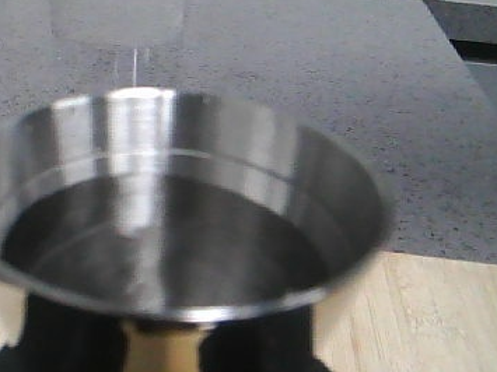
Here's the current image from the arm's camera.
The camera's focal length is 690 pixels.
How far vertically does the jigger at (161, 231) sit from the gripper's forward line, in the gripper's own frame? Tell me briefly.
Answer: Roughly 2.5cm up.
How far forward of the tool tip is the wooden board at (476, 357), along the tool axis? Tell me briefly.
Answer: Roughly 10.5cm ahead of the tips.
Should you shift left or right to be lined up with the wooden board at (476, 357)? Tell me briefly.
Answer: For the wooden board at (476, 357), it's right.
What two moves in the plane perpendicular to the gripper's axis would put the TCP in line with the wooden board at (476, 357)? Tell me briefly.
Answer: Move 11.5cm right and 8.5cm down.
